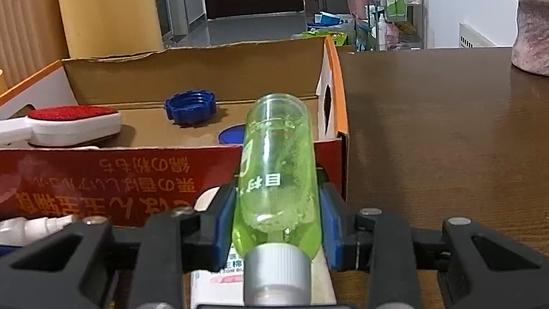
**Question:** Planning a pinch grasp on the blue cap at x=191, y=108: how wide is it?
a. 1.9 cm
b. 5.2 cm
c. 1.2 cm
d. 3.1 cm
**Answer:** b

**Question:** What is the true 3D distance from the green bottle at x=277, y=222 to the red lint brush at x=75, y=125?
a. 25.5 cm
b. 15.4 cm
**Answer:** a

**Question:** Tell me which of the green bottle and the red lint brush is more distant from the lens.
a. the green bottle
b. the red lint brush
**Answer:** b

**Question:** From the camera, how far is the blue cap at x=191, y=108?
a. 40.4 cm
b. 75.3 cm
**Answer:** a

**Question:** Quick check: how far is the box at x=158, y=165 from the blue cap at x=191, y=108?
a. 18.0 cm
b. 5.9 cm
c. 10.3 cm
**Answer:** a

